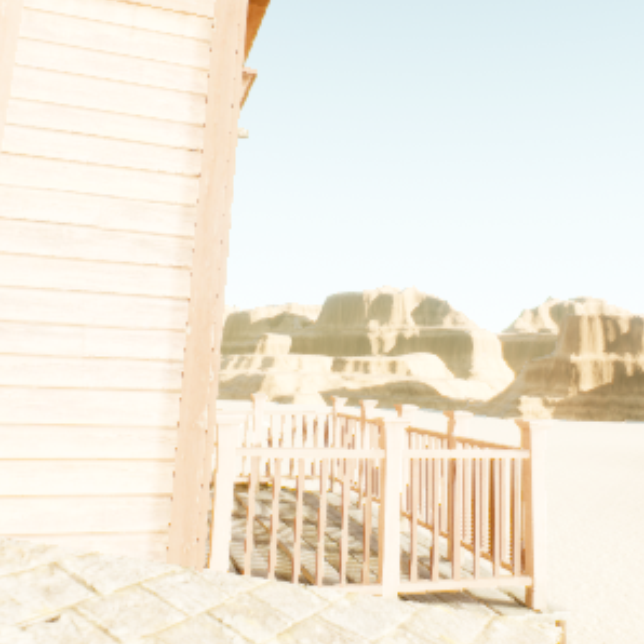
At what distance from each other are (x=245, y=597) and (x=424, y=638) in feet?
2.91

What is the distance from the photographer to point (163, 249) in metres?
3.65

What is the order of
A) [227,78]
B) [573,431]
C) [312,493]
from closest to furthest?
[227,78] → [312,493] → [573,431]

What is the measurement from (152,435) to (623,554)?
814 inches

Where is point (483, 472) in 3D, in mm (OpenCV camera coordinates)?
(1114, 987, 4864)

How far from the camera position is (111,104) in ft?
11.8

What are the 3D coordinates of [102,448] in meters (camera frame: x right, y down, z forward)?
(-1.05, 0.58, 3.53)

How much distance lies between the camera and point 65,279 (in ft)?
11.5

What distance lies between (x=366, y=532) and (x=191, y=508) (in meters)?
0.98

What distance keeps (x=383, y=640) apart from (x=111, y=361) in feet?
6.06

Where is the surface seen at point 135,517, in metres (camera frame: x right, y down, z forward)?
(-0.89, 0.91, 3.55)

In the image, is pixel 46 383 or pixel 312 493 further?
pixel 312 493

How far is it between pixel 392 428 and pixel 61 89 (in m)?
2.56

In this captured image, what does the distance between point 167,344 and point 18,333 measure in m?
0.70

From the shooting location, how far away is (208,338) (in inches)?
144

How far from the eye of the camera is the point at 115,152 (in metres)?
3.61

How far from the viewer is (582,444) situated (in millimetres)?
60256

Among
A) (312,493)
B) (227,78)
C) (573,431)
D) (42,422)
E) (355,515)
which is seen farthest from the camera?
(573,431)

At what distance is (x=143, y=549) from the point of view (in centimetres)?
356

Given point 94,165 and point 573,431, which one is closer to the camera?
point 94,165

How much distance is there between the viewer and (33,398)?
3.45 meters

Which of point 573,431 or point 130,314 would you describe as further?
point 573,431

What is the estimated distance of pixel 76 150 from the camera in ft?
11.7
